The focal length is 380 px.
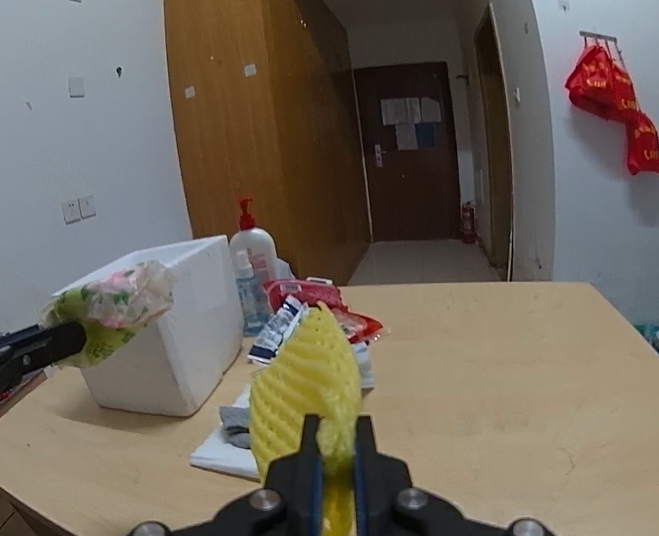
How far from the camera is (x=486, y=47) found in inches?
96.04

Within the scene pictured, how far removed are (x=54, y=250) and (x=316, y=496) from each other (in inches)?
58.24

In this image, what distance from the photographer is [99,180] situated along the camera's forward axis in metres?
1.369

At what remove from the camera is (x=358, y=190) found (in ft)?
12.540

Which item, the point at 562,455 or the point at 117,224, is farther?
the point at 117,224

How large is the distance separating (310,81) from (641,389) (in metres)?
2.516

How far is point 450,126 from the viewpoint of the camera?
12.599 feet

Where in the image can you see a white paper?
(225, 451)

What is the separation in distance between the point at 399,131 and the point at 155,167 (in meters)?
2.964

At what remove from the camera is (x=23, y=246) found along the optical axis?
99.5 centimetres

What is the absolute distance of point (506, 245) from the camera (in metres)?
2.942

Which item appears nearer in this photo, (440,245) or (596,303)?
(596,303)

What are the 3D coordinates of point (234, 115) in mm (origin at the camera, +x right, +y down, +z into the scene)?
(-481, -796, 1795)

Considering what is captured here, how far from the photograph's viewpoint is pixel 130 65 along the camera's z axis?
1.489 metres

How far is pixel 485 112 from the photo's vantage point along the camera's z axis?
2760 millimetres

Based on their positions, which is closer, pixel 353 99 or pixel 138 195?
pixel 138 195

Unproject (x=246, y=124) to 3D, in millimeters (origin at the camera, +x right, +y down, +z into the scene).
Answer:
(-417, -736, 1796)

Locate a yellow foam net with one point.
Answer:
(304, 384)

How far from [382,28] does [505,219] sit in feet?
8.539

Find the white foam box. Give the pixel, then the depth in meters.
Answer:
(175, 340), 0.360 meters
